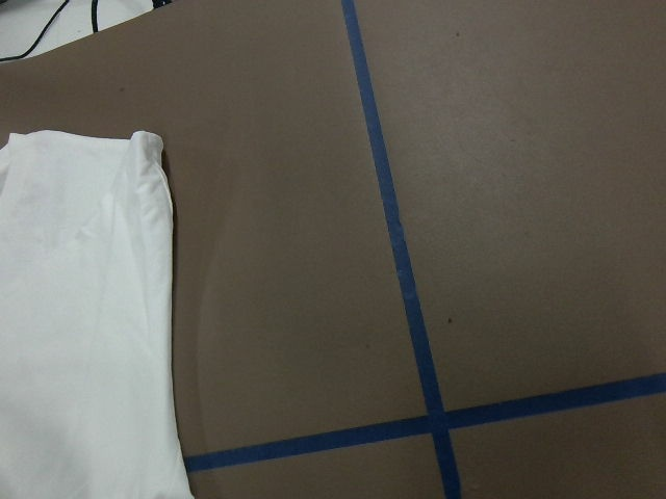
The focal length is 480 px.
How far does the camera sit from the surface at (583, 154)? (in centimetres) 31.2
what depth is the surface at (208, 467) at
(in centimetres) 31.2
By what amount is the surface at (340, 151) deeper than the surface at (398, 439)? (in centimetres) 6.9
what depth is the surface at (55, 97) at
(in centimetres) 45.4
Is distance camera to the surface at (54, 370) smaller than 80 cm? Yes
Looking at this photo, what's the depth of the surface at (66, 420)? (in centimetres) 34.4
